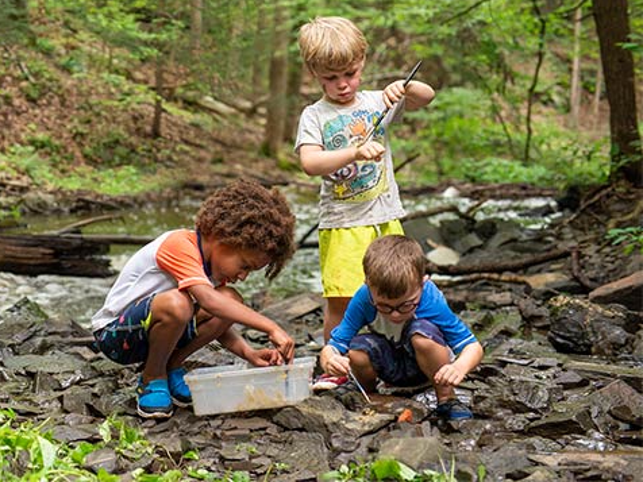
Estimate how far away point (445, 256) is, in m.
7.961
